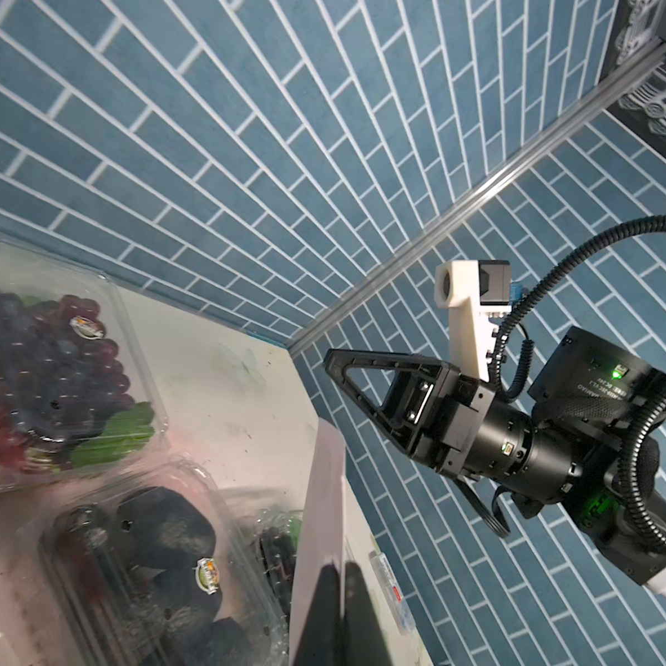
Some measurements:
Q: Under 20in from my fingertips to the dark grape box at x=43, y=384?
A: Yes
